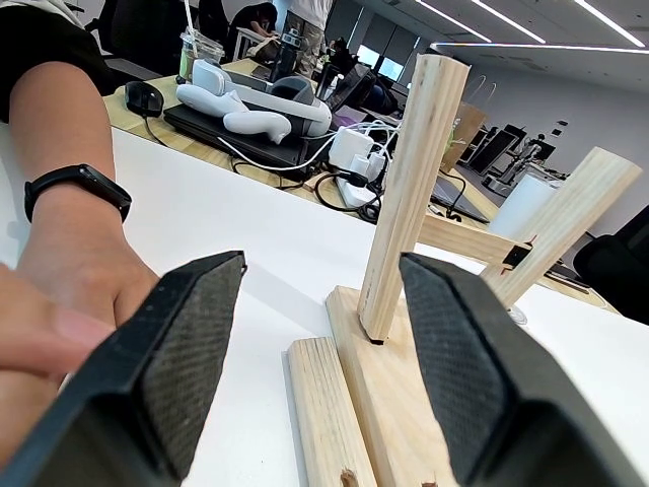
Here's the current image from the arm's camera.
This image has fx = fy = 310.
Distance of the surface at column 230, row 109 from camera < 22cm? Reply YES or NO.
NO
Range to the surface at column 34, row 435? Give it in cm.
4.3
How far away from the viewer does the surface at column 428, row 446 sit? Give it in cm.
20.3
